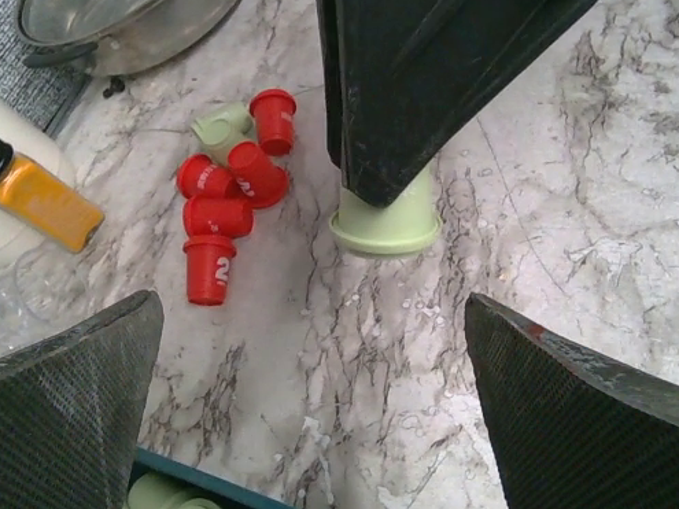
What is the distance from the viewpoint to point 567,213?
12.07 inches

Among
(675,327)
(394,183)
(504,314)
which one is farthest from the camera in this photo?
(675,327)

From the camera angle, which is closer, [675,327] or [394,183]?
[394,183]

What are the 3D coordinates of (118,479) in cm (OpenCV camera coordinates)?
(-5.0, 5.1, 12.1)

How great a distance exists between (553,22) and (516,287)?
0.188 metres

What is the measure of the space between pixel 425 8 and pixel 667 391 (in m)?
0.101

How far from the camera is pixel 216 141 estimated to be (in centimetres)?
38.2

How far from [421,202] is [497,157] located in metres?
0.195

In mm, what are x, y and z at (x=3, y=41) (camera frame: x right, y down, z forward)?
(-363, -230, 553)

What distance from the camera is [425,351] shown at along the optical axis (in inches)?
11.74

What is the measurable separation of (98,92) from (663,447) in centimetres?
60.3

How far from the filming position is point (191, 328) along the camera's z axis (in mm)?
362

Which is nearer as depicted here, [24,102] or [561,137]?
[561,137]

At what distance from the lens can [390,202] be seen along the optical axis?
0.514 ft

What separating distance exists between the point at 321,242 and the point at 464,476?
16.5 centimetres

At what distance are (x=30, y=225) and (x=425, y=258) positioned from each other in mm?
303

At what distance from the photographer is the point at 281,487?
29.0 cm

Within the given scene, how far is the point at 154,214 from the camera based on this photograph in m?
0.430

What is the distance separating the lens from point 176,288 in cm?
38.4

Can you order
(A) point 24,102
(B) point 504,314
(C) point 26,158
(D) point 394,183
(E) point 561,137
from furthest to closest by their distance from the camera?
(A) point 24,102
(C) point 26,158
(E) point 561,137
(D) point 394,183
(B) point 504,314

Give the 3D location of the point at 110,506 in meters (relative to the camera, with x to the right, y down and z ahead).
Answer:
(-0.050, 0.055, 0.116)

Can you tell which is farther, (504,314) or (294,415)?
(294,415)

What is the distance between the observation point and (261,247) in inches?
14.70
